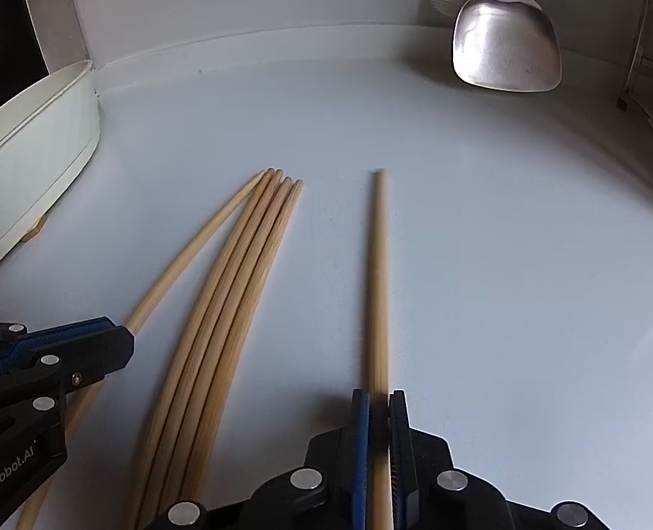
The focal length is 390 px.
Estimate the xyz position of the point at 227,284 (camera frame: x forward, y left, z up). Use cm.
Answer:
(16.5, 4.3, -0.8)

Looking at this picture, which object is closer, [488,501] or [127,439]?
[488,501]

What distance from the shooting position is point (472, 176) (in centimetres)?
20.7

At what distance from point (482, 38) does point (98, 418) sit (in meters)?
0.352

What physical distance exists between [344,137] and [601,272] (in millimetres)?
177

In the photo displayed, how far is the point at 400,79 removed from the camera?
12.54 inches

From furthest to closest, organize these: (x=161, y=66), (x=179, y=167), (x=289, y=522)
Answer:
1. (x=161, y=66)
2. (x=179, y=167)
3. (x=289, y=522)

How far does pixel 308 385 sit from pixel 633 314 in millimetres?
148

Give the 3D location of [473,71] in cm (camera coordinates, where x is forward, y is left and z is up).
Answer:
(27.6, -11.5, 16.5)

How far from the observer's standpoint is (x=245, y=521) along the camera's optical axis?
6.0 centimetres

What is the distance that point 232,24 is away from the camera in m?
0.378

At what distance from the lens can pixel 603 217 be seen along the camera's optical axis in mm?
178

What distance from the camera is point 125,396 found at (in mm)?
138

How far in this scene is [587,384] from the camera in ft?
0.384

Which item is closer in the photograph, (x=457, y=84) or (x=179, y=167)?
(x=179, y=167)

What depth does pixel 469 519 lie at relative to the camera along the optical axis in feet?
0.188

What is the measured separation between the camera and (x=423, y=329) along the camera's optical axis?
0.144 m

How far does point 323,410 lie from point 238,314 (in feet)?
0.173

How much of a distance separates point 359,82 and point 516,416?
0.300 m

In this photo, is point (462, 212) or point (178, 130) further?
point (178, 130)

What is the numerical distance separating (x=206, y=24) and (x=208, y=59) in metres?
0.047

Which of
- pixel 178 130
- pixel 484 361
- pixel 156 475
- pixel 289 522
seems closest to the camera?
pixel 289 522

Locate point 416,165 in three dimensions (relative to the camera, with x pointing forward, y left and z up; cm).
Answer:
(21.8, -5.1, 5.9)
